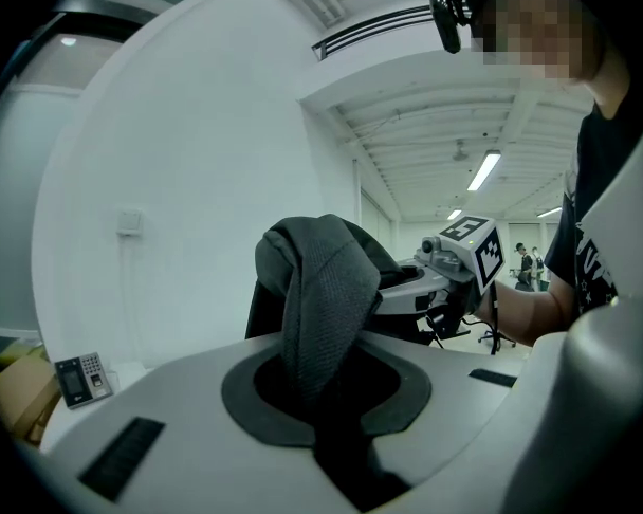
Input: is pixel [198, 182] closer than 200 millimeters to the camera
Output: No
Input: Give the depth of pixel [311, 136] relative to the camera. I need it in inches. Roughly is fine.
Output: Approx. 46 inches
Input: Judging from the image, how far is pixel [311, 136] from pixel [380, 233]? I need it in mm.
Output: Approx. 3232 millimeters
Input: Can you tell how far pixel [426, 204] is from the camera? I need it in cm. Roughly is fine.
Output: Approx. 413 centimeters
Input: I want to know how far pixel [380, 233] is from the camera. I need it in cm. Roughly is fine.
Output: Approx. 395 centimeters
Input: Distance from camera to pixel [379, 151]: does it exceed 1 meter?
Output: Yes
